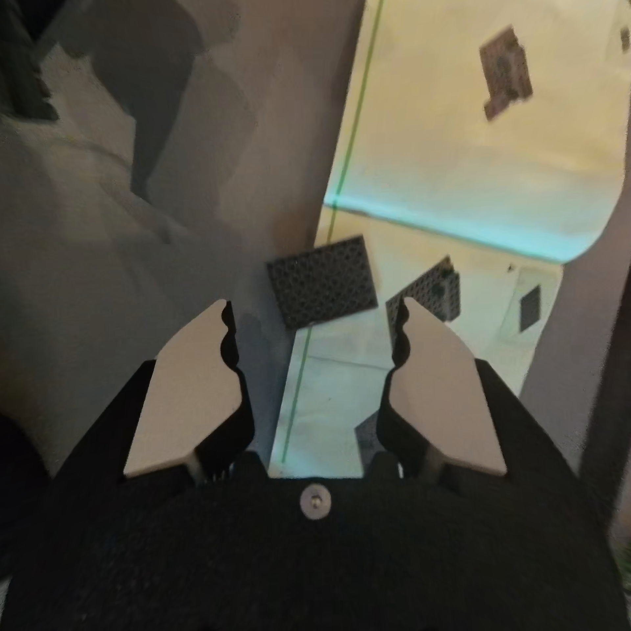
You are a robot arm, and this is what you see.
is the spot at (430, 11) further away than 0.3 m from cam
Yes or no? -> no
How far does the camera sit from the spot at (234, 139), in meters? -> approximately 0.161 m
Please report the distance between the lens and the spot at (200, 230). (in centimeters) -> approximately 16.7 cm
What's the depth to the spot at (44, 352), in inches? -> approximately 6.6 in
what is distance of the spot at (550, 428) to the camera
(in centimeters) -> approximately 21.4 cm
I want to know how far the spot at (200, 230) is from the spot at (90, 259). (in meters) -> approximately 0.069 m
